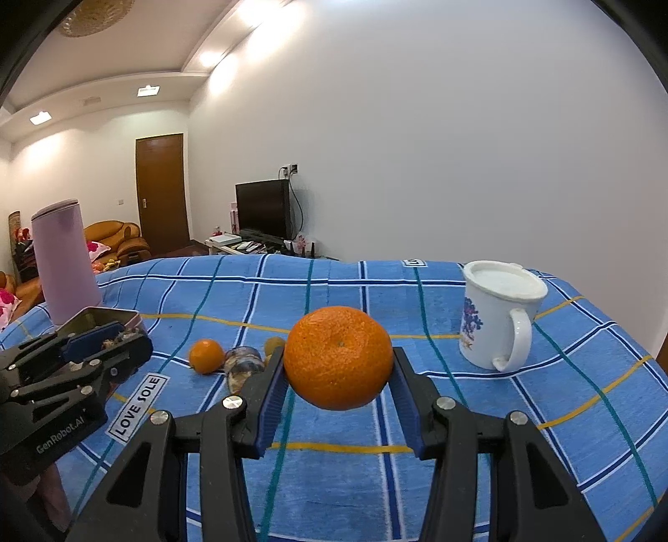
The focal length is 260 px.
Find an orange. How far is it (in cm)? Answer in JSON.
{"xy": [337, 358], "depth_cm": 9.3}
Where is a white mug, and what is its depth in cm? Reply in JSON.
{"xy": [504, 296], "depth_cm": 19.4}
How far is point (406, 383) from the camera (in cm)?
8.7
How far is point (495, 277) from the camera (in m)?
0.23
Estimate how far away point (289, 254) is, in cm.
164.2
